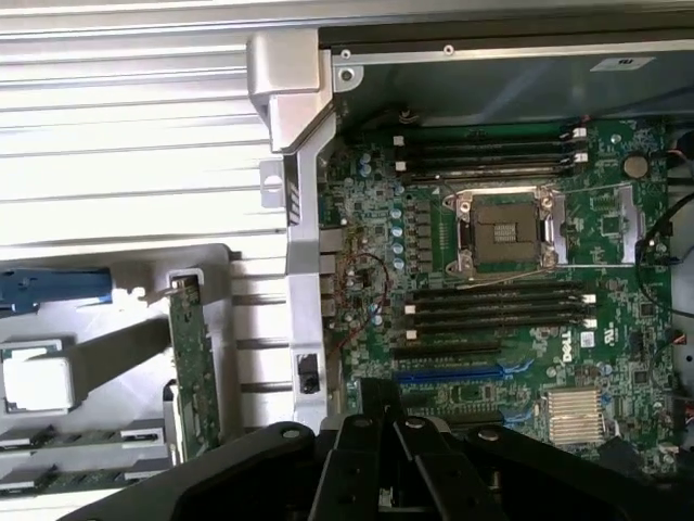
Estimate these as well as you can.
Operator: Tell me the distance between the camera and the spot at pixel [554, 211]. Report lengths in cm.
Robot: 35.2 cm.
Operator: How far does the camera sit from the spot at pixel [332, 384] (cm)?
Robot: 26.3 cm.
Operator: how much farther is the green motherboard at [619, 315] compared to the open grey metal computer case at [298, 118]
Report lengths in cm.
Robot: 15.0 cm.
Operator: Range to the spot at pixel [108, 104] (cm)?
Robot: 37.5 cm.
Operator: What's the depth to the green expansion card at [194, 368] (cm)?
Robot: 32.1 cm.
Operator: Depth to the grey plastic holder at [118, 353], please. Report lengths in cm.
Robot: 29.3 cm.
